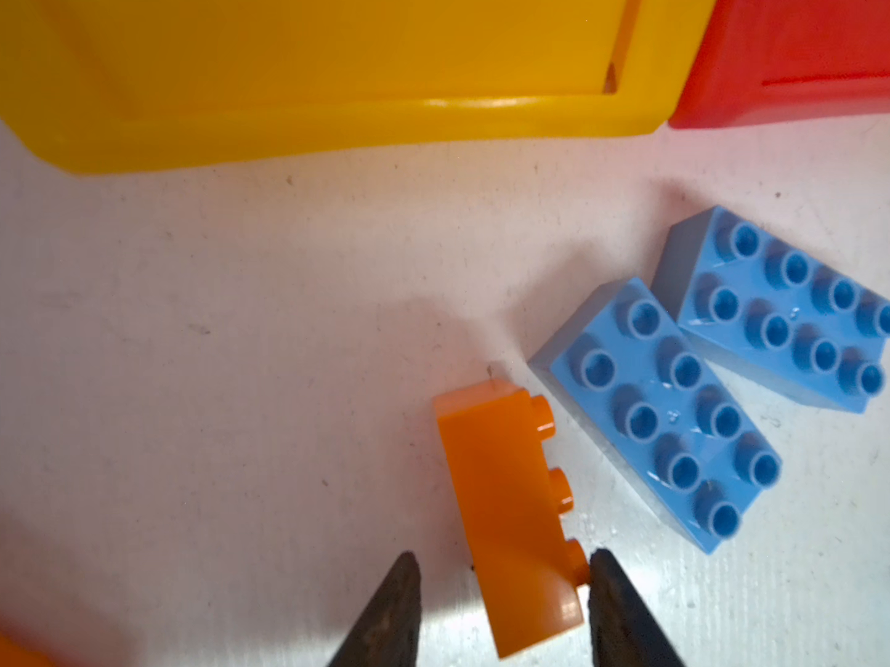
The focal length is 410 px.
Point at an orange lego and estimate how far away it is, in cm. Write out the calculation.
Position in the image: (496, 424)
Endpoints: (464, 526), (572, 499)
Size in pixels = √((572 − 464)² + (526 − 499)²) = 111 px
Real size ≈ 2.4 cm
Depth = focal length × real size / size in pixels = 410 × 2.4 / 111 = 8.9 cm
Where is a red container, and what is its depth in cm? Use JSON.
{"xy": [808, 50], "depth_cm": 8.9}
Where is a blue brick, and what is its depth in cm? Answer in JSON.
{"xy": [775, 316], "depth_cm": 10.6}
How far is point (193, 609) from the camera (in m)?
0.100
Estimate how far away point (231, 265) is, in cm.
10.1
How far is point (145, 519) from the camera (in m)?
0.098
